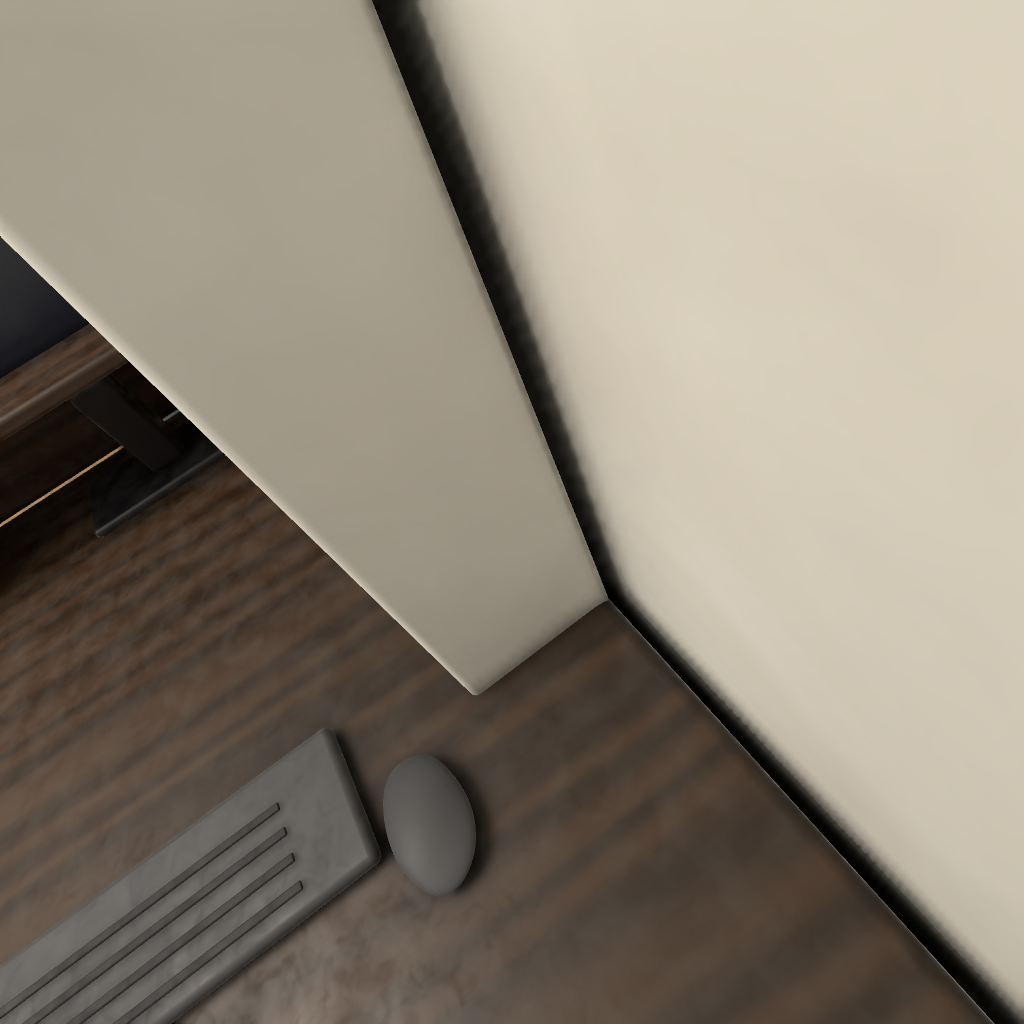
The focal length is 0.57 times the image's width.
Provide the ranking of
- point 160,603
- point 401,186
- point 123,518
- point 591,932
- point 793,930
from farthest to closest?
point 123,518
point 160,603
point 591,932
point 793,930
point 401,186

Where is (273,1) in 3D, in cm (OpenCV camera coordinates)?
(-10.3, -22.0, 26.1)

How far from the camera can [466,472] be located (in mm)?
483

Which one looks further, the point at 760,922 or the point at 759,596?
the point at 760,922

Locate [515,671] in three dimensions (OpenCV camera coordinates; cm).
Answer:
(0.4, 18.6, 70.5)

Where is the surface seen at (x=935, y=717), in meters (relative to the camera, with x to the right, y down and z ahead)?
(0.202, 0.098, 0.289)

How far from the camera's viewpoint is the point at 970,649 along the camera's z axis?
0.234 m

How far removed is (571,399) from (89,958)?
765mm

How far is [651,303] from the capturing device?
278mm

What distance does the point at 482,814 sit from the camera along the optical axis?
0.624 meters

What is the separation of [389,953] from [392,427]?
1.655ft

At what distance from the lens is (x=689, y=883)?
0.536 m

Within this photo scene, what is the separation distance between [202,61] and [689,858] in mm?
651

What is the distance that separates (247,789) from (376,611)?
25.2 cm

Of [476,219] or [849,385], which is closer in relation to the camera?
[849,385]

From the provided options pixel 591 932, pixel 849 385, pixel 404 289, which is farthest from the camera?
pixel 591 932

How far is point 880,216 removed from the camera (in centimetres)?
15.6

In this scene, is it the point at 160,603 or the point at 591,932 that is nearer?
the point at 591,932

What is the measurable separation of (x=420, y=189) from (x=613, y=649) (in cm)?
50.9

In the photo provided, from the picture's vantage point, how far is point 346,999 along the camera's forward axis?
565 mm

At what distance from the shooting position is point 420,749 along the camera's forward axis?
0.686 meters

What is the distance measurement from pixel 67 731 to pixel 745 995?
2.980 feet

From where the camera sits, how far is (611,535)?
0.620 meters
